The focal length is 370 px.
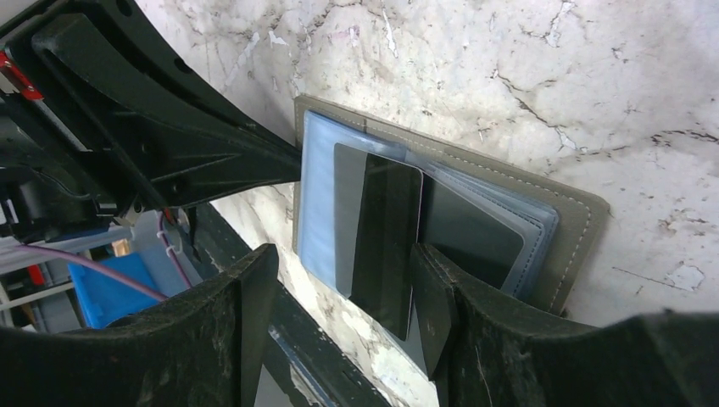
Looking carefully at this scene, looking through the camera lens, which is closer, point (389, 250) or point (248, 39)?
point (389, 250)

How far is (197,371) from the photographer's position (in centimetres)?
7.3

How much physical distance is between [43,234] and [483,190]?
1.415ft

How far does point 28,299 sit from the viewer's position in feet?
6.716

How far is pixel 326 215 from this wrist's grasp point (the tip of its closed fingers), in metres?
0.052

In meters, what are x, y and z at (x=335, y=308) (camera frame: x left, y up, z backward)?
(0.018, -0.067, -0.241)

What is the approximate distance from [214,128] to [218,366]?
0.127 m

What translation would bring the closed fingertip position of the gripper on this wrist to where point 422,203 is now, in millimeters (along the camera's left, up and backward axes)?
(-32, 19, -5)

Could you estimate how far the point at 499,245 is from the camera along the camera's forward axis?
13.1 centimetres

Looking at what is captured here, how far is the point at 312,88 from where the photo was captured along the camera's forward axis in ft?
0.646

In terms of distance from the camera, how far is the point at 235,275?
10.4 cm

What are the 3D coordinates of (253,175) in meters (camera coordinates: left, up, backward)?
(0.061, 0.017, -0.205)

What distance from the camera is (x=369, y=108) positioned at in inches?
6.69

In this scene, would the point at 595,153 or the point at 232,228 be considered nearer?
the point at 595,153

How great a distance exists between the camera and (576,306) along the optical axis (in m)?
0.125

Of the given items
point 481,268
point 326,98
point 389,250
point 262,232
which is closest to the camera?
point 481,268

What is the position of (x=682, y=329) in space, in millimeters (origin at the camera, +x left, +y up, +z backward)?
(-29, -11, -33)

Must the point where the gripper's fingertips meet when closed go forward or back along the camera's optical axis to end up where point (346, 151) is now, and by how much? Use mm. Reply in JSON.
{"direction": "forward", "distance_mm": 25}

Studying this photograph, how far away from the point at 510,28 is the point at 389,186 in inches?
2.92

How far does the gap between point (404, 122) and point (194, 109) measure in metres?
0.102

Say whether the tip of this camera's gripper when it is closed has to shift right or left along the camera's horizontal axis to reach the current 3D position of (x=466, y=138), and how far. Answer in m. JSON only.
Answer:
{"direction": "right", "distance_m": 0.046}

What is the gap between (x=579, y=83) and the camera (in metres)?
0.106

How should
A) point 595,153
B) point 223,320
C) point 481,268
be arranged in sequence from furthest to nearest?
point 481,268
point 595,153
point 223,320

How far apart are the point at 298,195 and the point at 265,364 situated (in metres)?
0.216

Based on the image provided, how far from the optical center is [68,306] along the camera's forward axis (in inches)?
85.76

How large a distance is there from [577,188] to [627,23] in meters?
0.047

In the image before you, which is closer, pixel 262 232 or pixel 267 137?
pixel 267 137
